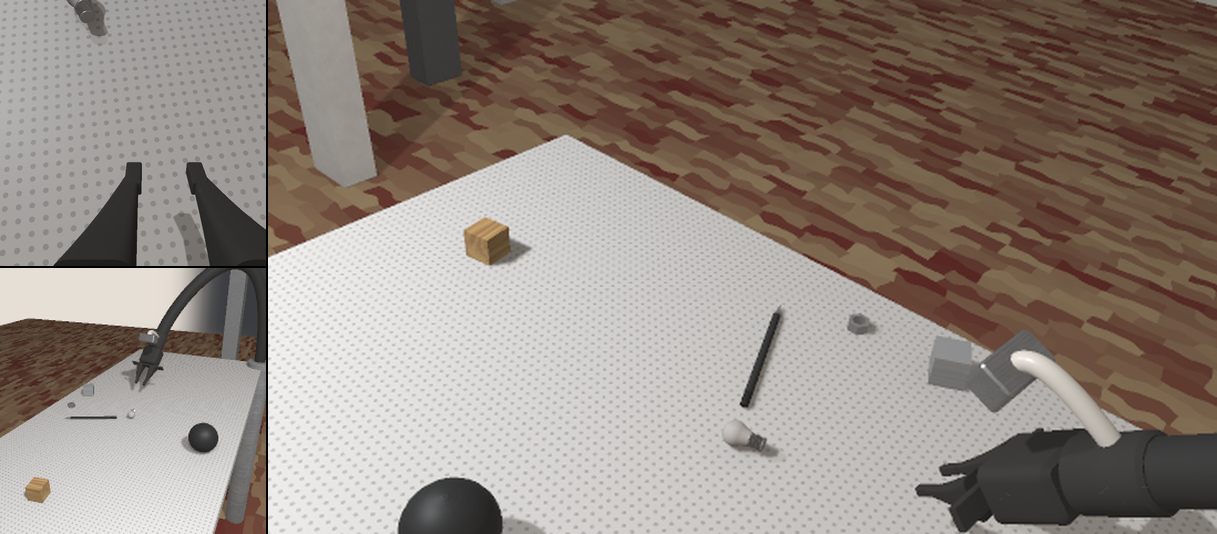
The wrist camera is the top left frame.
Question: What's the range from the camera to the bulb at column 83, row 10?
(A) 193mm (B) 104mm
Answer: (A)

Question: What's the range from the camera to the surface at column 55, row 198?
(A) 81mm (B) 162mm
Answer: (B)

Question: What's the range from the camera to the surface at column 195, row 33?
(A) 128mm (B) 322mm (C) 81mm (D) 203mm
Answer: (D)

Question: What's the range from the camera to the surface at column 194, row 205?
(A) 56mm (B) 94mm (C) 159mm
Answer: (C)

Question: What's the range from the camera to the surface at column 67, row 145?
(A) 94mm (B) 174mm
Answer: (B)

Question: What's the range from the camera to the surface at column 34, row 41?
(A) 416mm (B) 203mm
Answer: (B)

